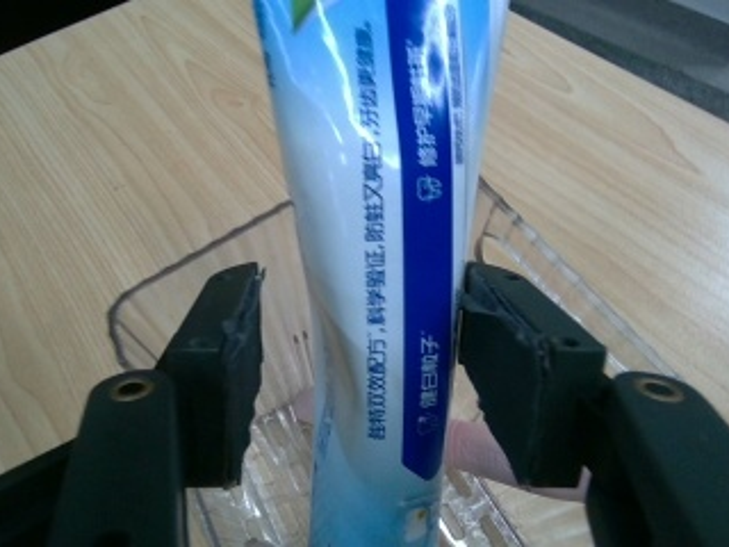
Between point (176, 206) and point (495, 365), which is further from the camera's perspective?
point (176, 206)

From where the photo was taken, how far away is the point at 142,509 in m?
0.048

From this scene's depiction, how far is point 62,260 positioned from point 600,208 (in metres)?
0.276

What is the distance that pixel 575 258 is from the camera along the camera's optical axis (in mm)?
245

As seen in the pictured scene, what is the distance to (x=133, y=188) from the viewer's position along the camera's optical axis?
268 mm

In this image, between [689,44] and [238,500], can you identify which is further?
[689,44]

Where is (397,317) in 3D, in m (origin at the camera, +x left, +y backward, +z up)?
(-0.006, -0.096, -0.008)

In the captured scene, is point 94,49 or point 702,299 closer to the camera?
point 702,299

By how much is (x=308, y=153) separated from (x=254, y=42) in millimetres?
294

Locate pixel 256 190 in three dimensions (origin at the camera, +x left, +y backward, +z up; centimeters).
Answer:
(5.9, -26.7, 4.5)

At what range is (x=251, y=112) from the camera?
0.301 m

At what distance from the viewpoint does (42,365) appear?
21.1 cm

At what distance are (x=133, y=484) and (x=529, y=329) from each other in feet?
0.189

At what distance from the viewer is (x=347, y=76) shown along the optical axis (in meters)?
0.079

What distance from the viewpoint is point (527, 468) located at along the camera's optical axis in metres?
0.077

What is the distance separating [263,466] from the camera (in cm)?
18.9

